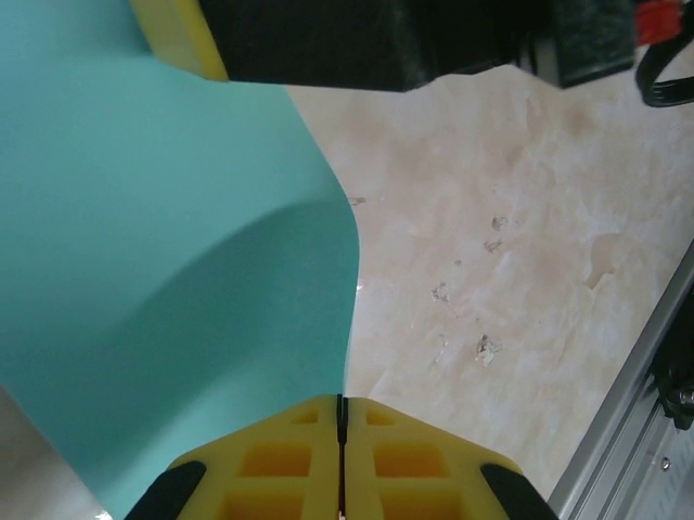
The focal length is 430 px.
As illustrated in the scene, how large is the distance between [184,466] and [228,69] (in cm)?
6.6

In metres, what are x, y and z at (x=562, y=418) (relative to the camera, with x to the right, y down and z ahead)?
(0.120, 0.083, 0.227)

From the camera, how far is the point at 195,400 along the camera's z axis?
0.384 ft

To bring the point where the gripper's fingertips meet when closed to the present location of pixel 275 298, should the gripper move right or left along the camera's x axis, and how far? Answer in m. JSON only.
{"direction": "left", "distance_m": 0.020}

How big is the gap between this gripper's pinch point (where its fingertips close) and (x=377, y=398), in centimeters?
6.3

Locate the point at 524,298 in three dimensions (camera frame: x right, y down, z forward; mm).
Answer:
(88, 17, 202)

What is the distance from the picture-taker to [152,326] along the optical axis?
110 millimetres

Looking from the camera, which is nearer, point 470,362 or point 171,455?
point 171,455

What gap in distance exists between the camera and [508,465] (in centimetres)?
6.3

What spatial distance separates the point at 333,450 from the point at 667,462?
0.36 metres

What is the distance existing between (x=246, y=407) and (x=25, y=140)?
8.8cm

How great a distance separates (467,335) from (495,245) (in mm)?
42

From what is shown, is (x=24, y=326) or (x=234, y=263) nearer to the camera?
(x=24, y=326)

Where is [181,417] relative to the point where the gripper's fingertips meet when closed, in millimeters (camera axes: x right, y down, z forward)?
(-44, 8, 21)

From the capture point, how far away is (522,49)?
2.64 inches

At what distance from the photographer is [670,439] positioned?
1.026 ft

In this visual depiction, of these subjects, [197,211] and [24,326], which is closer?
[24,326]

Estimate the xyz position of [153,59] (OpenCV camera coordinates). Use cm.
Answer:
(-4.7, -5.2, 10.7)

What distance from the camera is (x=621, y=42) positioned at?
0.169 feet

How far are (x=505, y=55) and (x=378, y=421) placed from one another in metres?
0.07

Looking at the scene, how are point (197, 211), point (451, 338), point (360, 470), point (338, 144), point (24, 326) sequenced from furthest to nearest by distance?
point (451, 338) → point (338, 144) → point (197, 211) → point (24, 326) → point (360, 470)

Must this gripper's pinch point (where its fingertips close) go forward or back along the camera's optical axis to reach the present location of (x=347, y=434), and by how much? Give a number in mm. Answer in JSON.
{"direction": "back", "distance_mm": 21}

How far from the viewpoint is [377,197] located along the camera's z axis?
5.90 inches

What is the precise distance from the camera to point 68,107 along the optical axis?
98 millimetres

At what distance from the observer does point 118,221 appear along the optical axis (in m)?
0.10

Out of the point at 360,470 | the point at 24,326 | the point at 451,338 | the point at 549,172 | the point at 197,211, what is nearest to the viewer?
the point at 360,470

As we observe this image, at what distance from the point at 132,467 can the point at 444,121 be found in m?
0.15
